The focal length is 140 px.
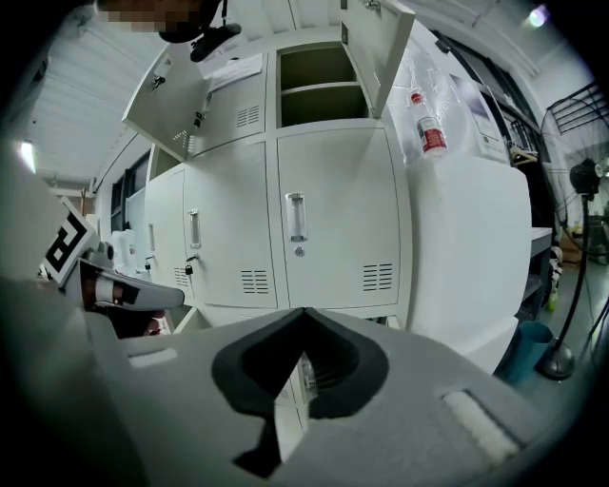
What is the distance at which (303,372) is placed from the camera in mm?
356

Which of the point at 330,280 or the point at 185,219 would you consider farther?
the point at 185,219

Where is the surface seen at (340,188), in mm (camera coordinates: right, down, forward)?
(70, -107, 287)

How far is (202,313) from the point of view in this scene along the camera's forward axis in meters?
0.367

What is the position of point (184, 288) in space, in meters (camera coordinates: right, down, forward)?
(-0.398, 0.158, 0.373)

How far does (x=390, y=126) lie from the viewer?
25.7 centimetres

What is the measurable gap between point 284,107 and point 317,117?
13.0 cm

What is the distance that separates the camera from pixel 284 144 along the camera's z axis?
11.57 inches

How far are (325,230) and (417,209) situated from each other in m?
0.211

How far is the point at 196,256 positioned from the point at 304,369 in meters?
0.470

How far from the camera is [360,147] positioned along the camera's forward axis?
0.896ft

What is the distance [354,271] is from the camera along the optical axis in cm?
29.7

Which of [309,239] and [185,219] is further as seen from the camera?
[185,219]

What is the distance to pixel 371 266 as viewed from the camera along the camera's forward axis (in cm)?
29.1

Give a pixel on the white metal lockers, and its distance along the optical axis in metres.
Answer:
(333,219), 0.295 metres

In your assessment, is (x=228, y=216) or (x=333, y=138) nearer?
(x=333, y=138)

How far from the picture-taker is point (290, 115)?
1.383ft

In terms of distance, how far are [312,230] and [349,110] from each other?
0.485 meters
